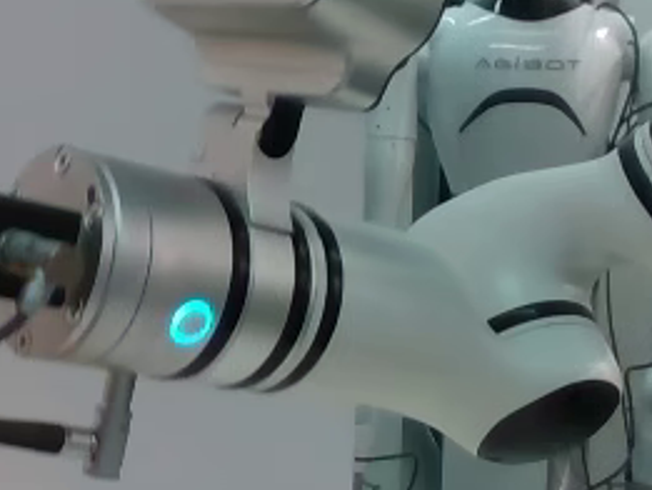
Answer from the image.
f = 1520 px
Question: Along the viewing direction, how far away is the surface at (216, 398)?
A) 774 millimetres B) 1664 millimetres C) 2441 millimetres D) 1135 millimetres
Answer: A) 774 millimetres

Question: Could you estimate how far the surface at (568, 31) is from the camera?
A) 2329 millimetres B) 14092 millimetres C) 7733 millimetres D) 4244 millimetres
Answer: A) 2329 millimetres

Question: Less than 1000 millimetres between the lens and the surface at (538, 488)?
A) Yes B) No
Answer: B) No

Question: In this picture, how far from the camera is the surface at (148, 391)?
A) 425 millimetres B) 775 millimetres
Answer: B) 775 millimetres

